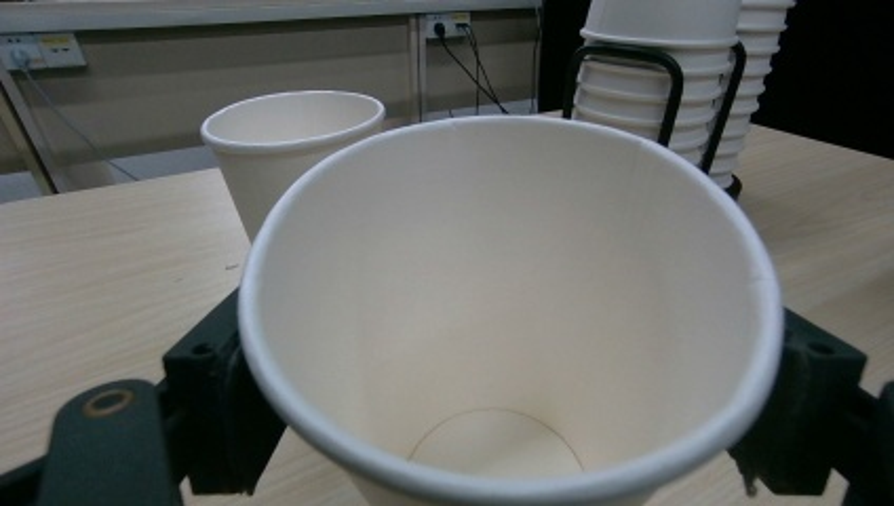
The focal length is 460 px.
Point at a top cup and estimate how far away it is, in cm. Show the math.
Location: (677, 24)
Opposite edges: (587, 23), (736, 23)
Span in pixels = 736 - 587 = 149 px
True span ≈ 8.0 cm
Depth = focal length * true span / span in pixels = 460 * 8.0 / 149 = 24.7 cm
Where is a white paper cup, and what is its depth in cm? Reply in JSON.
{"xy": [294, 127], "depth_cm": 26.1}
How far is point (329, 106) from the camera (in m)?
0.257
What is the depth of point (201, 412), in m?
0.067
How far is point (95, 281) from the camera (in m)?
0.293
